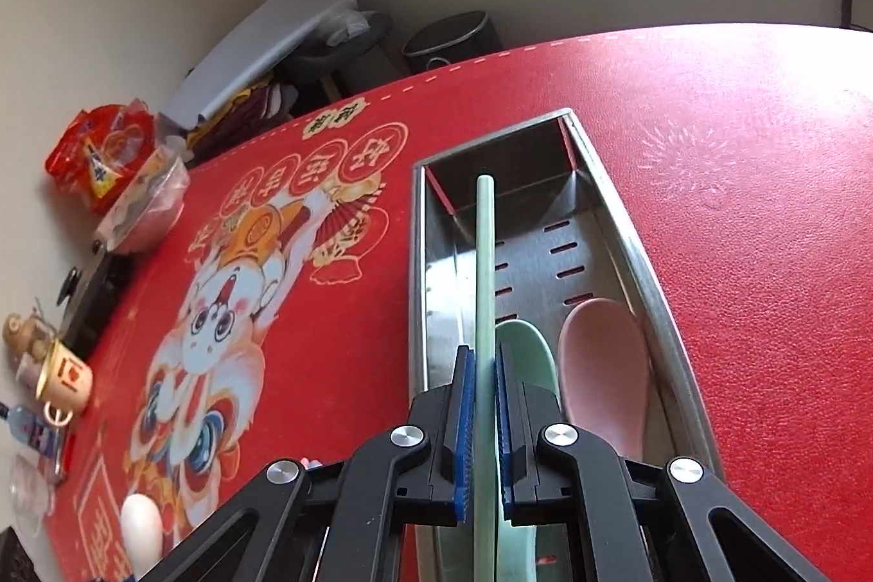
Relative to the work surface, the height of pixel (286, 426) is 0 inches.
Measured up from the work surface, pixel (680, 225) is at 0 inches.
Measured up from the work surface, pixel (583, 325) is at 1 inch.
